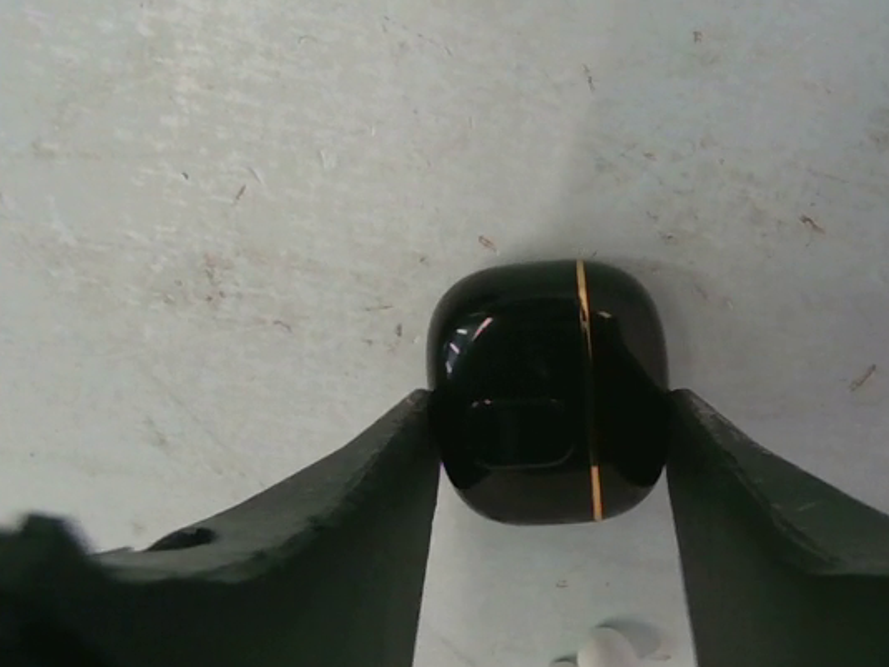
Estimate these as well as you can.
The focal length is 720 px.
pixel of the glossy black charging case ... (547, 366)
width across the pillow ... Not in view
